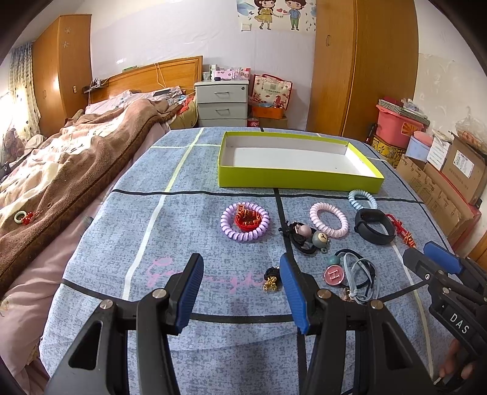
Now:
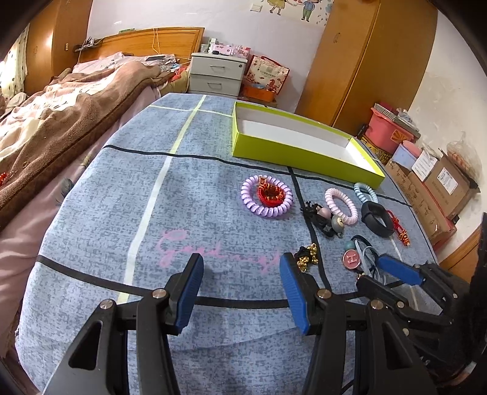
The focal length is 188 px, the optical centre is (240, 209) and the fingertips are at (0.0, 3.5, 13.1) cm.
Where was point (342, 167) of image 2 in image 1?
[333, 178]
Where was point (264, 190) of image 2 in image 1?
[241, 216]
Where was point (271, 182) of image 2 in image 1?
[248, 208]
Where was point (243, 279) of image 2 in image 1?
[211, 297]
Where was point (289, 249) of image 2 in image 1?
[262, 269]
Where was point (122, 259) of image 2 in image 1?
[122, 281]
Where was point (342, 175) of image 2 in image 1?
[335, 185]
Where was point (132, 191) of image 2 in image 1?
[132, 228]
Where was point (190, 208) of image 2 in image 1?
[177, 239]
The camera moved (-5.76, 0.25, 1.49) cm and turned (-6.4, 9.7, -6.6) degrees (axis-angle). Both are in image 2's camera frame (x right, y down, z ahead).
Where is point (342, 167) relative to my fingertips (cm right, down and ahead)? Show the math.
Same point in image 1: (333, 178)
Lens distortion: too large to triangulate
Depth ≈ 24.6 cm
Right of the camera ≈ 15.3 cm
Down from the camera ≈ -6.2 cm
Offset = (right, down, depth) - fingertips = (15.3, -6.2, 24.6) - (0.0, 3.5, 13.1) = (15.3, -9.7, 11.5) cm
If I closed now, would that point be between the fingertips? no
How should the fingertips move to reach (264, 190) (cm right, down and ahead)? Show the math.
Same point in image 1: (241, 216)
Lens distortion: small
Without the rotation = (241, 216) rotated by (6.4, -9.7, 6.6) degrees = (209, 193)
Disparity in x = 209 - 264 = -55 px
Pixels from centre = 209 - 240 = -31 px
Depth = (focal length · move right - pixels from centre · move ahead) / disparity = (188 · (-5.76) - (-31) · 1.49) / (-55) = (-1082.88 - (-46.19)) / (-55) = -1036.69 / (-55) = 18.8 cm
Right of the camera = (x - centre x) · depth / focal length = (264 - 240) · 18.8 / 188 = 2.4 cm
Down from the camera = (y - centre y) · depth / focal length = (190 - 209) · 18.8 / 188 = -1.9 cm
Offset = (right, down, depth) - fingertips = (2.4, -1.9, 18.8) - (0.0, 3.5, 13.1) = (2.4, -5.4, 5.7) cm
If I closed now, would that point be between the fingertips? no
